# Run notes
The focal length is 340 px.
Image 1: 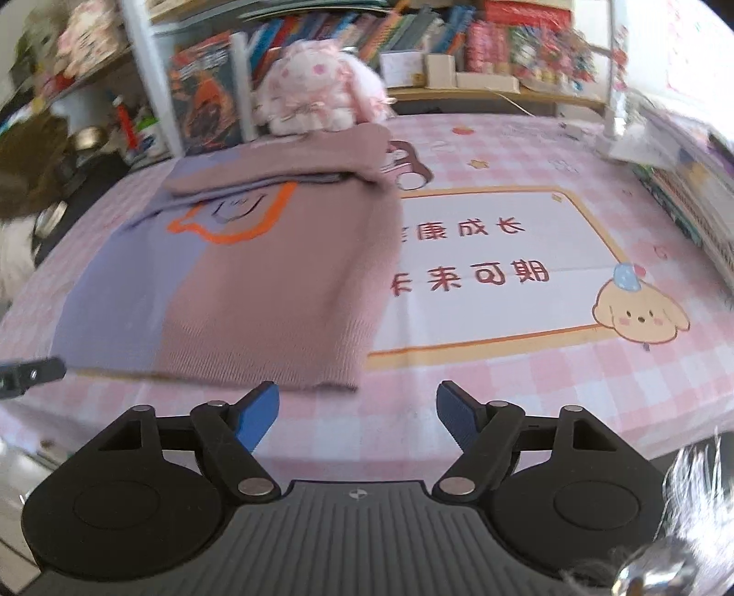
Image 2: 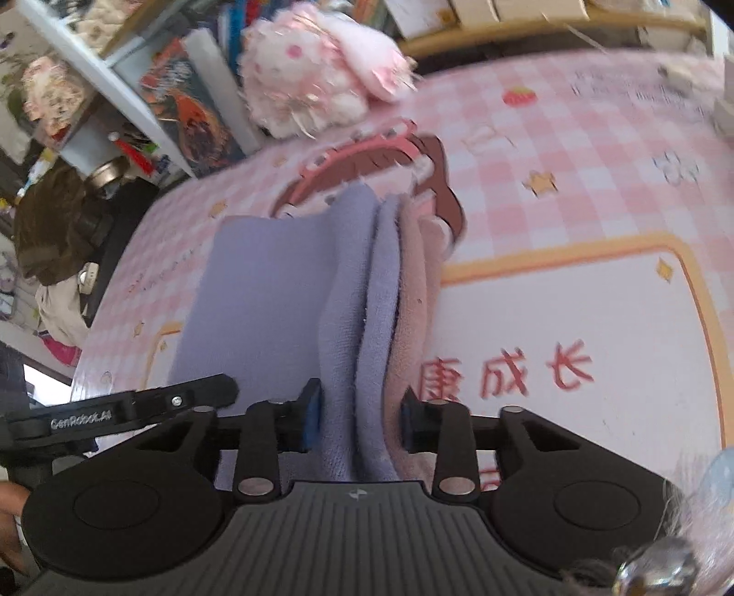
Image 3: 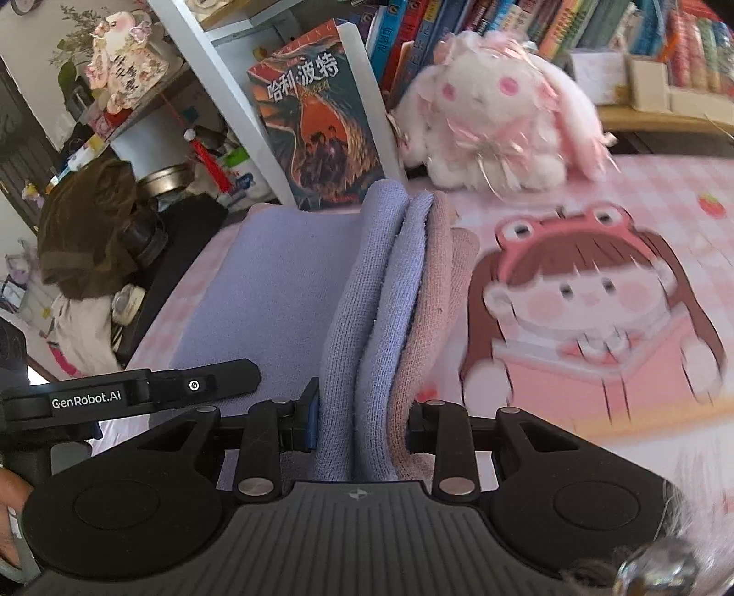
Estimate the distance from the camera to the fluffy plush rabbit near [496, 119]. 270 mm
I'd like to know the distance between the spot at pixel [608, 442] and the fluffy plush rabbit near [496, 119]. 283 mm
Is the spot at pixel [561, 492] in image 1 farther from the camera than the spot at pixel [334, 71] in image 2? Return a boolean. false
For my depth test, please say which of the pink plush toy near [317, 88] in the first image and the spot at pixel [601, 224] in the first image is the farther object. the pink plush toy near [317, 88] in the first image
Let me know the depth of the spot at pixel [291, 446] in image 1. 178 mm
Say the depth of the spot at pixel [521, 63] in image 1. 486 mm
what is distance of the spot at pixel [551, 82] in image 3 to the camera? 231 mm
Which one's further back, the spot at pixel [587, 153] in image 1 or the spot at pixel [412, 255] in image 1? the spot at pixel [587, 153] in image 1
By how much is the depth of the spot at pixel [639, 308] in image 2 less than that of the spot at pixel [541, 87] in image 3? 89 mm
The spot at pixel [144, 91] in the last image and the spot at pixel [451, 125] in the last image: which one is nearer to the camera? the spot at pixel [451, 125] in the last image
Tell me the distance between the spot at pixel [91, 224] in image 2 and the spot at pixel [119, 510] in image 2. 785 mm
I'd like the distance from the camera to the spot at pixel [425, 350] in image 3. 117 mm
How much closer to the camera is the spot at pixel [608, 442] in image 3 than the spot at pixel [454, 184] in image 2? 113 mm
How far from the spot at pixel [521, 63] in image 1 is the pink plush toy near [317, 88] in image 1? 405 mm
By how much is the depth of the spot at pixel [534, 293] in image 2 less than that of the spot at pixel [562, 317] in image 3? 32 mm
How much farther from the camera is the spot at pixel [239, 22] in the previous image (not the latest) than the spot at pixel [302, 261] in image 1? 104 mm
